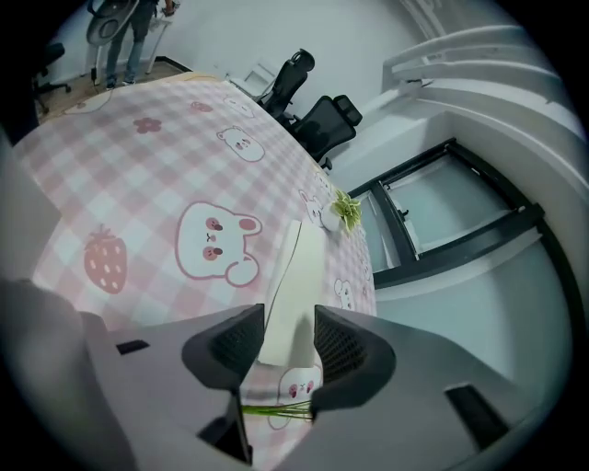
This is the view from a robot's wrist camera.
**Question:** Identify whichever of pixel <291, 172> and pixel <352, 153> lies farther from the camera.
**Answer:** pixel <352, 153>

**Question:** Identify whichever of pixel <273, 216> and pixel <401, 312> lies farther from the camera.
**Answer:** pixel <401, 312>

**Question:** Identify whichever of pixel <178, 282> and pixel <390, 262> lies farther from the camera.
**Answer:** pixel <390, 262>

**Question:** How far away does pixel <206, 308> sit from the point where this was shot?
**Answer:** roughly 10 cm

